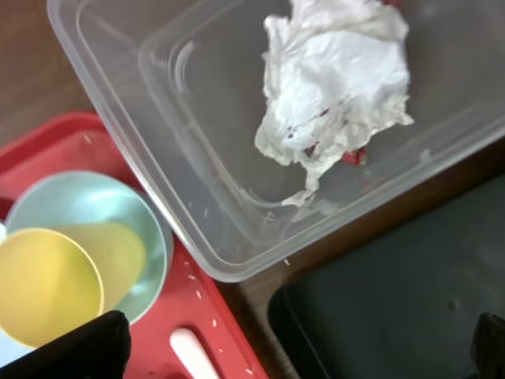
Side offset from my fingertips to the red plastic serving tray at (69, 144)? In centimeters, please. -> 19.2 centimetres left
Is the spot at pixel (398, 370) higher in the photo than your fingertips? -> no
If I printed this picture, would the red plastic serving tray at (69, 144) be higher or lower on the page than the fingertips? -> higher
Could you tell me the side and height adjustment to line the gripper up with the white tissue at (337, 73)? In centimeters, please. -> 2.3 centimetres right, then 4.8 centimetres up
